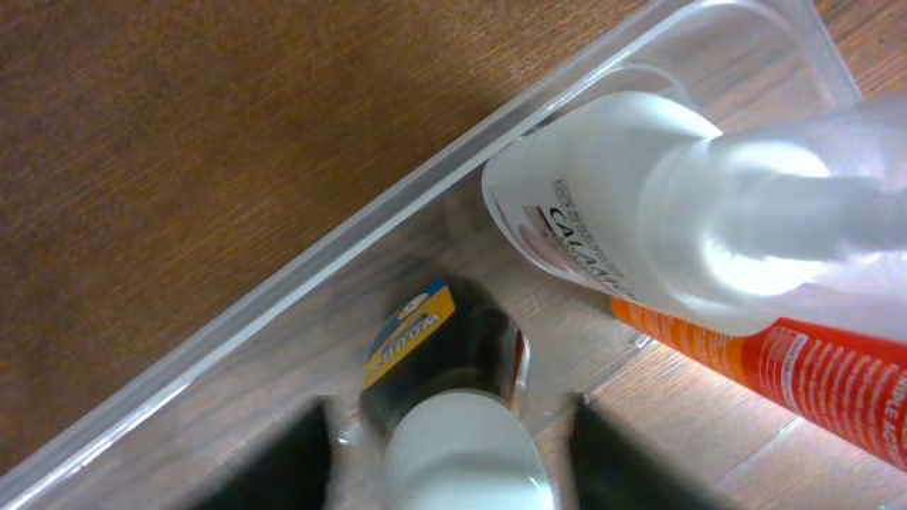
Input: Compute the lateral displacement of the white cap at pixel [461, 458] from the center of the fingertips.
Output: 0.2 cm to the right
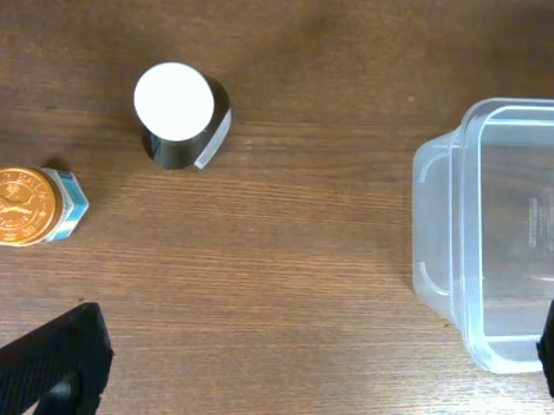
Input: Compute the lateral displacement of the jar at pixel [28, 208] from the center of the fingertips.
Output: 14.7 cm to the left
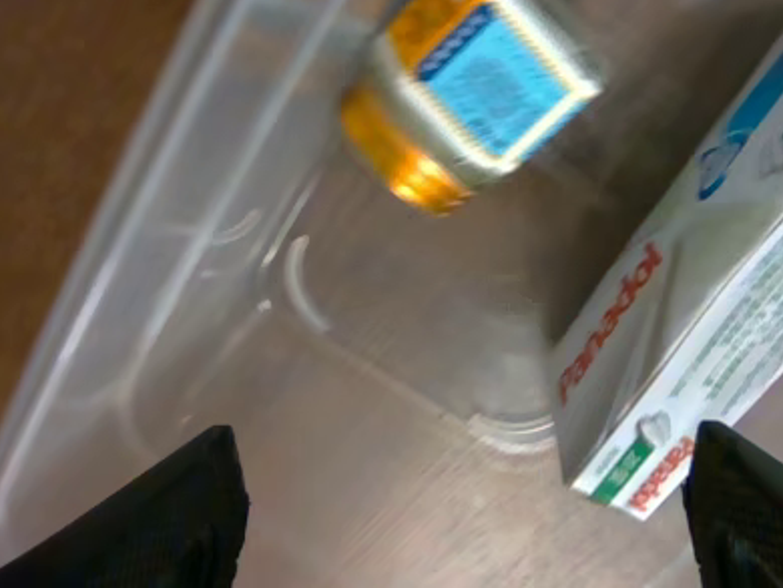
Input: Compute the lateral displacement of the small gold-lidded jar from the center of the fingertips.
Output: 0.3 cm to the right
